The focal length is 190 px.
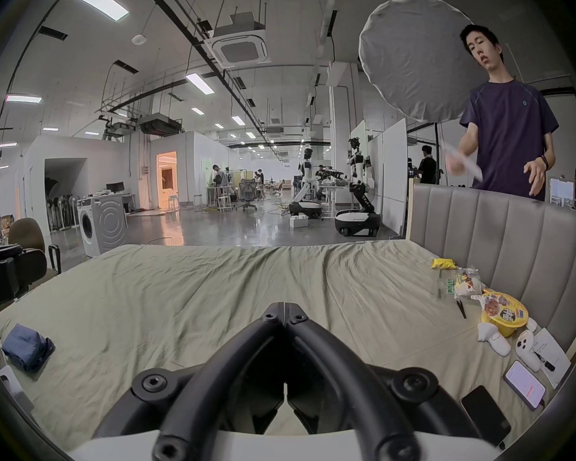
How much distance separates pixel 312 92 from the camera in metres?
5.853

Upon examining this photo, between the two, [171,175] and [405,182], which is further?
[171,175]

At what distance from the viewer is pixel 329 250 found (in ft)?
3.146

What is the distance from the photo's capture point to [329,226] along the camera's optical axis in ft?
11.433

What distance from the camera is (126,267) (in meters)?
0.701

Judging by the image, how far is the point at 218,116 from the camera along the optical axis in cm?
656.1

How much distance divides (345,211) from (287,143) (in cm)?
508.7

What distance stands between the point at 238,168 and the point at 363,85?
6.002 m

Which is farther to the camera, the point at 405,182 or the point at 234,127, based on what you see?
the point at 234,127

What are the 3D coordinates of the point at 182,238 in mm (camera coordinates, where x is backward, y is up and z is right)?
(-3087, -151, -1900)

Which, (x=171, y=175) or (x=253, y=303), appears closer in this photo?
(x=253, y=303)

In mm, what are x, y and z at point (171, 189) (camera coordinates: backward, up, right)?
(-6633, 1635, -4752)

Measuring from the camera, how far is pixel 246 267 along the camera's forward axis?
776 mm

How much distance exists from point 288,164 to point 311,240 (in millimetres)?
5030

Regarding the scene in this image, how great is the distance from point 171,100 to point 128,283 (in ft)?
25.952

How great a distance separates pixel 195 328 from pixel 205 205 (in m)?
6.658

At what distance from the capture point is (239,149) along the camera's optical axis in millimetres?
7320

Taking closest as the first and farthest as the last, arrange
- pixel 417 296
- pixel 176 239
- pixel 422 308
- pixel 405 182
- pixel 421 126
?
pixel 422 308 → pixel 417 296 → pixel 405 182 → pixel 176 239 → pixel 421 126

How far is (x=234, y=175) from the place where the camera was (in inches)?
244.80

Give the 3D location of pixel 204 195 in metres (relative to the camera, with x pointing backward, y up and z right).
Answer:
(-6.909, 1.350, -3.291)

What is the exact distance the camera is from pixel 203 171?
6784 mm

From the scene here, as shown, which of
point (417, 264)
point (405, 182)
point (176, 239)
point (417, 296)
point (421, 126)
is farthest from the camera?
point (421, 126)

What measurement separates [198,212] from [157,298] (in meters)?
5.628
